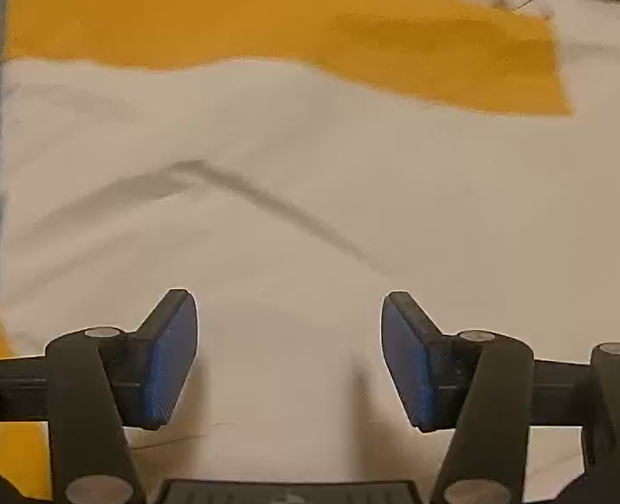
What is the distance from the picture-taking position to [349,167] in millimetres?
258

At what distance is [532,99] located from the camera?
293mm

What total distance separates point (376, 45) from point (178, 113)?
3.70 inches

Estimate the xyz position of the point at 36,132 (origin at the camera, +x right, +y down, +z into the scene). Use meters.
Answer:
(-0.113, -0.047, 0.248)

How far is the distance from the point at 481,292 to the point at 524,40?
0.436 ft

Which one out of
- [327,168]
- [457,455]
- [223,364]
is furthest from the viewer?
[327,168]

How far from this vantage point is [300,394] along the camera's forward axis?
0.724 feet

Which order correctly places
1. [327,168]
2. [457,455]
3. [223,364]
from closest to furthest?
[457,455] → [223,364] → [327,168]

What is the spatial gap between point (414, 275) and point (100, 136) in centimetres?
13.4

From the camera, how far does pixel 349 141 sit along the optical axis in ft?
0.862

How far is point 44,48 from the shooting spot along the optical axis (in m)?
0.262

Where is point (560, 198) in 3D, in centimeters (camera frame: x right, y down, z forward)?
(11.2, -2.1, 27.3)

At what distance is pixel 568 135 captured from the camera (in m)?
0.289

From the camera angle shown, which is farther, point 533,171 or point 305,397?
point 533,171

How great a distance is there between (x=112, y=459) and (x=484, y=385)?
0.171 feet

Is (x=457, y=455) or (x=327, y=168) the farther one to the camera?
(x=327, y=168)

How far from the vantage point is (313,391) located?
8.74 inches

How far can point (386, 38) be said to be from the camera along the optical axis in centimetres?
27.8

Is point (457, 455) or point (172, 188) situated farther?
point (172, 188)

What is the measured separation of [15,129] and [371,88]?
0.154m

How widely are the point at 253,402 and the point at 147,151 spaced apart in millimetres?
102

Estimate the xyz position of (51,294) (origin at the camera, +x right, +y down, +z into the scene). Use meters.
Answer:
(-0.093, 0.017, 0.222)

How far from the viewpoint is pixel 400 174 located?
0.264m
